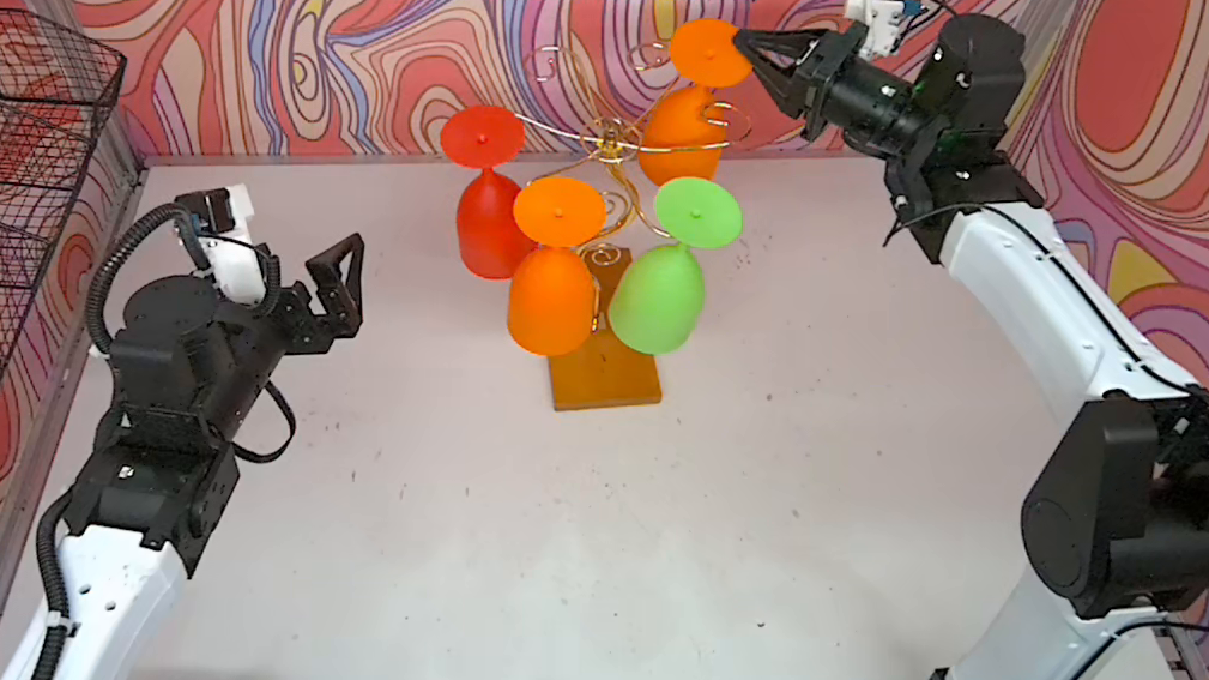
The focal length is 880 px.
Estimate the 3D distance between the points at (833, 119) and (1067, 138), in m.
0.53
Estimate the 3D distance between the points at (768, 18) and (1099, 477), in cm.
78.2
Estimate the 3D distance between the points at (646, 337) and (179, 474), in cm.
45.7
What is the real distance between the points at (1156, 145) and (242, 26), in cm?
105.1
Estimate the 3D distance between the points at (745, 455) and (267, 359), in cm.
55.5
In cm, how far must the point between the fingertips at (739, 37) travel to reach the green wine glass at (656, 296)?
24.4
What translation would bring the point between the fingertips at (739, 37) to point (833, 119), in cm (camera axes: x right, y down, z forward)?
6.6, 8.0, -4.9
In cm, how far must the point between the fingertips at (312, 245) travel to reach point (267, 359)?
13.4
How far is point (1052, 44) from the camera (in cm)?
111.0
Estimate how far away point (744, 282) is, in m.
1.12
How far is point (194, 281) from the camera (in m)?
0.56
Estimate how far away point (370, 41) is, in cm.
113.6
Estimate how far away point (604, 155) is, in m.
0.81
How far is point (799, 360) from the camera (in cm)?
106.2
